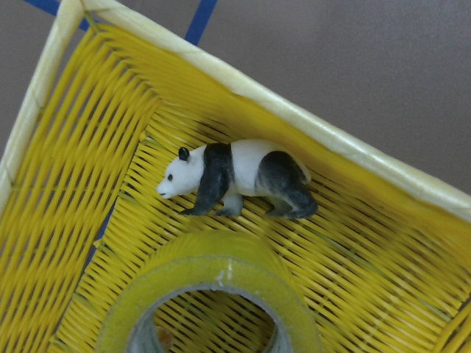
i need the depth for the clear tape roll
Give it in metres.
0.161
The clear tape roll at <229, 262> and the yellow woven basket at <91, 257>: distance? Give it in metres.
0.131
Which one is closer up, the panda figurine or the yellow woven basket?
panda figurine
